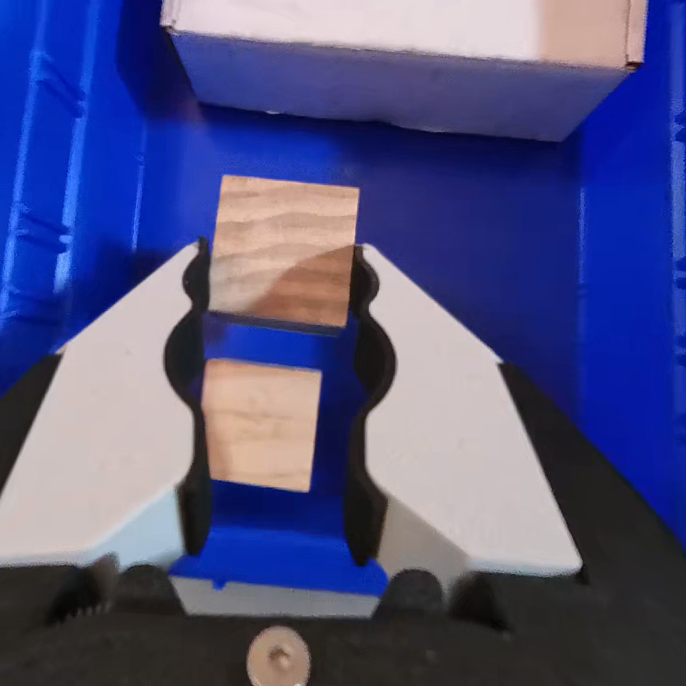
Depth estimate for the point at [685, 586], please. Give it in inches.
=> 2.7 in.
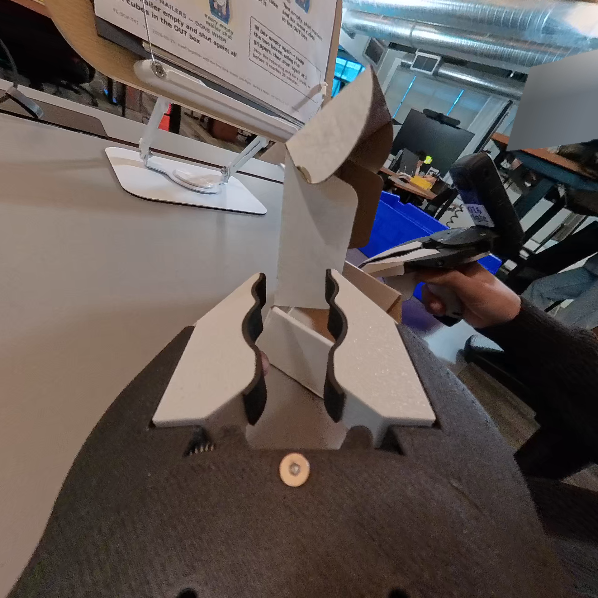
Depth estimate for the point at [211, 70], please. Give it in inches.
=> 10.8 in.
